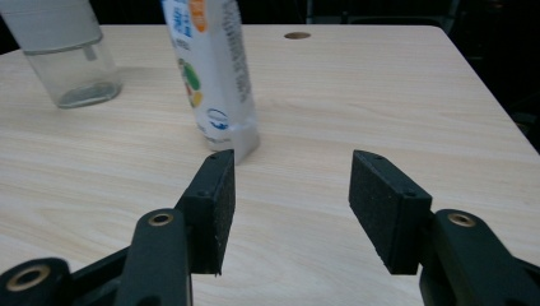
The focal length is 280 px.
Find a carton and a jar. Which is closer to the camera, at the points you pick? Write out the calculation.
Carton: at (213, 70), depth ≈ 17.2 cm
Jar: at (64, 51), depth ≈ 29.1 cm
Comparison: 17.2 < 29.1
Closer to the camera: carton
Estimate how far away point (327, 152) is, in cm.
22.7
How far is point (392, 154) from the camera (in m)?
0.219
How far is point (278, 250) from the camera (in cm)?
15.8
